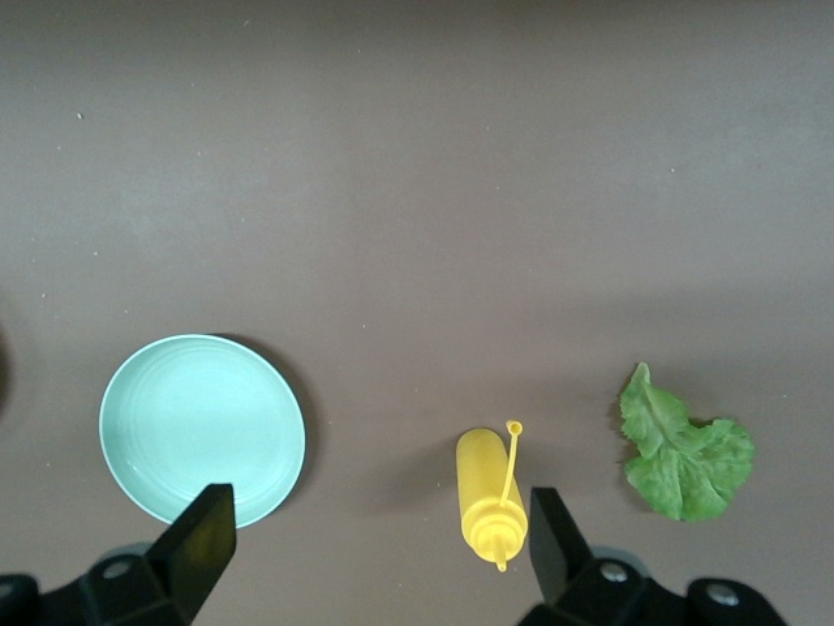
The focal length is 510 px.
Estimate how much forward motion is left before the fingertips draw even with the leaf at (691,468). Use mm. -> 302
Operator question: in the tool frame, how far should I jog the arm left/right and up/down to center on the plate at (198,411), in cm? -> 20.4 left, 7.3 down
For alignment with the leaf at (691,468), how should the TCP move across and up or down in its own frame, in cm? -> 27.4 right, 12.4 down
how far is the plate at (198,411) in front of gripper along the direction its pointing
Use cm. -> 32.5
